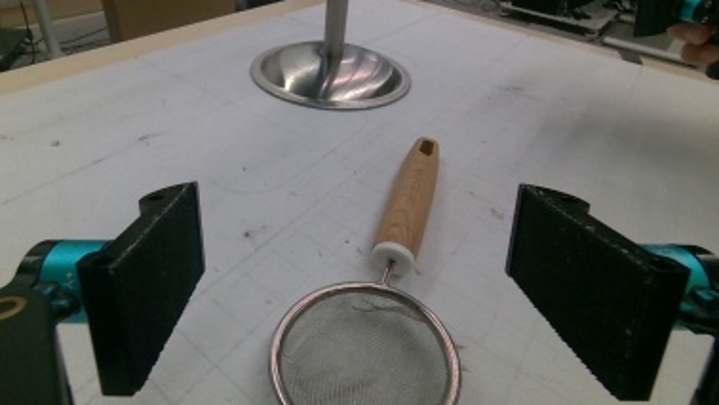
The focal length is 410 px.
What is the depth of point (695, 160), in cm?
31.5
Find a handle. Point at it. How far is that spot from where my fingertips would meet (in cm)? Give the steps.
Where the fingertips would meet: at (351, 213), depth ≈ 11.4 cm
Handle: at (408, 202), depth ≈ 21.9 cm
Ahead = object depth − fingertip depth = 21.9 − 11.4 = 10.5 cm
Right of the fingertips ≈ 3.9 cm
Down from the fingertips ≈ 0.1 cm
Total distance = √(ahead² + right² + down²) = √(10.5² + 3.9² + 0.1²) = 11.2 cm
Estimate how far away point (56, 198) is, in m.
0.230
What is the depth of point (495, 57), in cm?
45.7
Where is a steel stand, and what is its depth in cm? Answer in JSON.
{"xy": [331, 75], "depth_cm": 36.9}
